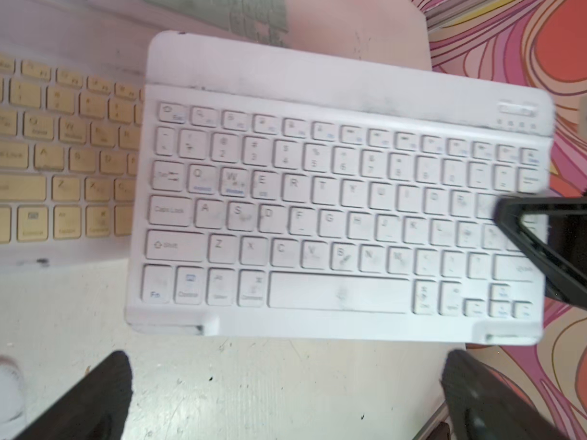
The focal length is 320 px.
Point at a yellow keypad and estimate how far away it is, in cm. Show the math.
Position in the image: (59, 119)
Edge pixels: (52, 245), (57, 62)
Apparent span = √((57 - 52)² + (245 - 62)²) = 183 px
Physical span ≈ 10.6 cm
Distance from the camera = focal length · physical span / apparent span = 320 · 10.6 / 183 = 18.5 cm
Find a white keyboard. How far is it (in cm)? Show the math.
Position in the image: (315, 218)
Edge pixels: (138, 180), (494, 204)
Apparent span = √((494 - 138)² + (204 - 180)²) = 357 px
Physical span ≈ 20.2 cm
Distance from the camera = focal length · physical span / apparent span = 320 · 20.2 / 357 = 18.1 cm
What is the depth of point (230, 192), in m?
0.17
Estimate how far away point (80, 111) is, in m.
0.20
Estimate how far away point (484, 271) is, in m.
0.19
